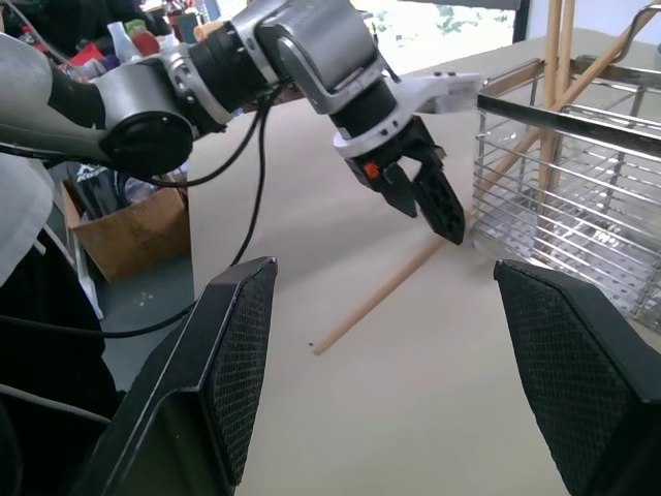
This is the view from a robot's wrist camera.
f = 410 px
### what is distance of point (122, 134) to the camera
[centimeters] No need to be exact.
The image puts point (122, 134) at a depth of 29 cm.

### Work out how far point (357, 112) is from the camera's viewpoint. [centimeters] No need to be exact.
Relative to the camera, point (357, 112) sits at a depth of 29 cm.

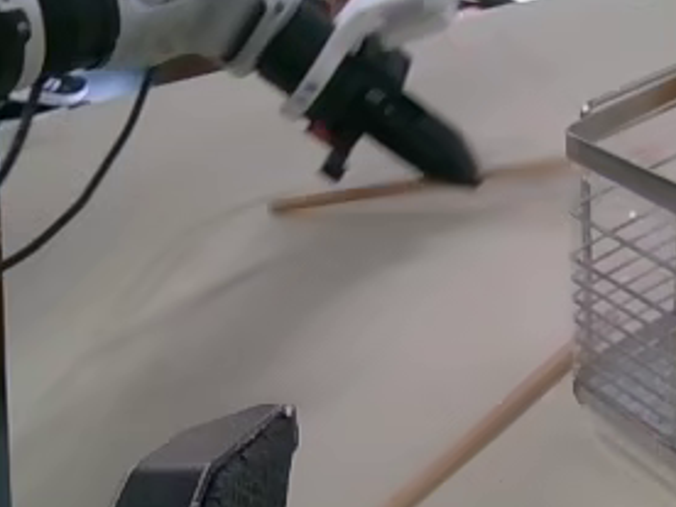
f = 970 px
### what is distance of point (295, 282) to the camera
[centimeters] No need to be exact.
The image puts point (295, 282) at a depth of 53 cm.

### Work out how far point (442, 437) is from the camera's viewpoint. [centimeters] No need to be exact.
Relative to the camera, point (442, 437) sits at a depth of 42 cm.

